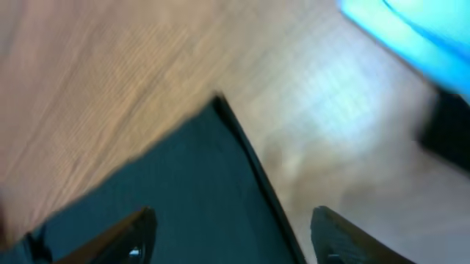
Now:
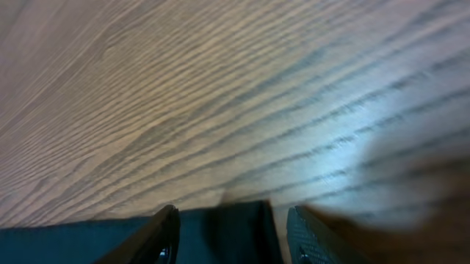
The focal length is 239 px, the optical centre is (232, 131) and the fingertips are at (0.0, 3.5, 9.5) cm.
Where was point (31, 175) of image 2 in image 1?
[65, 163]
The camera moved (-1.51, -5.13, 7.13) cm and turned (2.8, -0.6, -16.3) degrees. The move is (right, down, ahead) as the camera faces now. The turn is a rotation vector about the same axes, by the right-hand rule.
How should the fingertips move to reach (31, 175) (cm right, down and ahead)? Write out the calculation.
In image 1: (65, 163)
Lens distortion: small
With the camera's turn undone = (65, 163) rotated by (-2.8, 0.6, 16.3) degrees = (64, 127)
Parallax in y = 127 − 175 = -48 px
Pixels from centre = 127 − 131 = -4 px
Depth = (focal length × move down − pixels from centre × move ahead) / parallax = (239 × (-5.13) − (-4) × 7.13) / (-48) = (-1226.07 − (-28.52)) / (-48) = -1197.55 / (-48) = 24.9 cm
Right of the camera ≈ -21.2 cm
Down from the camera ≈ 4.7 cm
From the fingertips = (right, down, depth) − fingertips = (-21.2, 4.7, 24.9) − (0.0, 3.5, 9.5) = (-21.2, 1.2, 15.4) cm
Between the fingers? no
